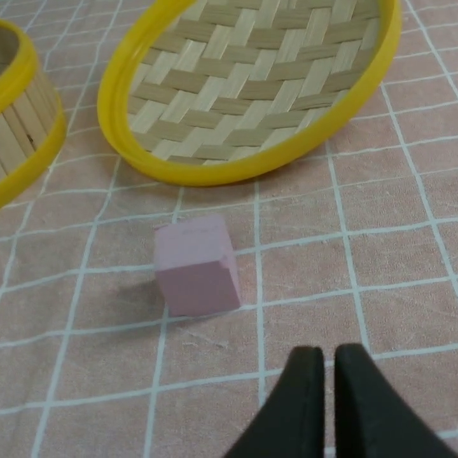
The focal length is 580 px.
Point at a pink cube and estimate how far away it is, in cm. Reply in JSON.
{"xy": [195, 258], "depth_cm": 26.4}
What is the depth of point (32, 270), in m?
0.325
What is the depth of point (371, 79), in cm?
34.3
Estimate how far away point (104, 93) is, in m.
0.429
